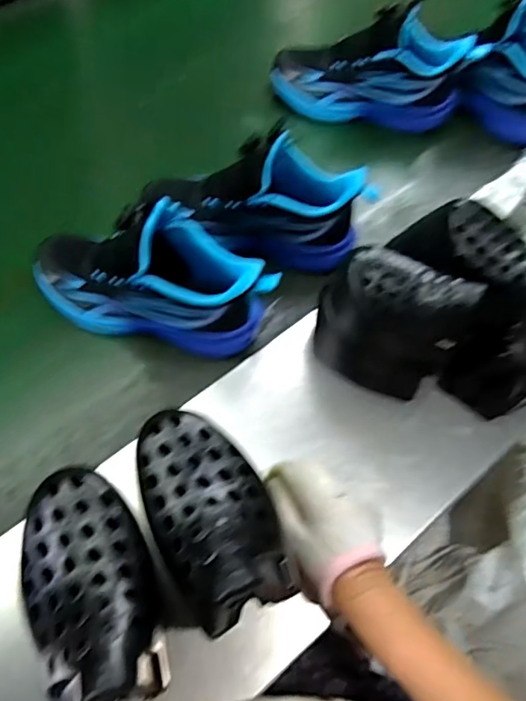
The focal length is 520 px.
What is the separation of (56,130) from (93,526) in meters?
1.005

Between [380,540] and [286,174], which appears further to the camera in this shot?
[286,174]

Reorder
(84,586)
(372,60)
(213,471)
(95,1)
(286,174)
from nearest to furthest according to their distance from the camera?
(84,586) → (213,471) → (286,174) → (372,60) → (95,1)

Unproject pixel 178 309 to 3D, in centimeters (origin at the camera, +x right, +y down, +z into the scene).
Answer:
(-8.6, -4.1, 52.0)

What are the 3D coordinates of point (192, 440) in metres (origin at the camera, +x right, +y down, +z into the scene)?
(-0.050, 0.063, 0.363)

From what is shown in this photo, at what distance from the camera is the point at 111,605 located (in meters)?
0.298

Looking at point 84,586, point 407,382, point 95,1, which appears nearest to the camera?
point 84,586

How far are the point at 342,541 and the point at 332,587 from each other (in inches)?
1.42

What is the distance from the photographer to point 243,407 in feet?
1.813

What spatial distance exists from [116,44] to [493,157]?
796mm

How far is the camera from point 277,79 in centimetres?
78.3

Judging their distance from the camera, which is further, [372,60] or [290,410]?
[372,60]

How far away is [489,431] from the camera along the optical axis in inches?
21.76

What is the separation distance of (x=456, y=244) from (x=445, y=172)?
1.155 feet

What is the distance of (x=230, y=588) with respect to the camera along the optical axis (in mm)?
290

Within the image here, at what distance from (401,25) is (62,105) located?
70.7 centimetres

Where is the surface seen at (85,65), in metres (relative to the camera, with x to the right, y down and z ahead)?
(-0.372, -0.593, 1.068)

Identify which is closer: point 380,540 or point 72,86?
point 380,540

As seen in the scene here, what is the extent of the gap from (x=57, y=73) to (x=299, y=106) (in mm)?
566

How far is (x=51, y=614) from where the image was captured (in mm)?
303

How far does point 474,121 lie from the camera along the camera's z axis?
828mm

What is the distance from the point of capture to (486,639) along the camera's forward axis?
2.085 feet

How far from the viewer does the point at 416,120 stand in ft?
2.583
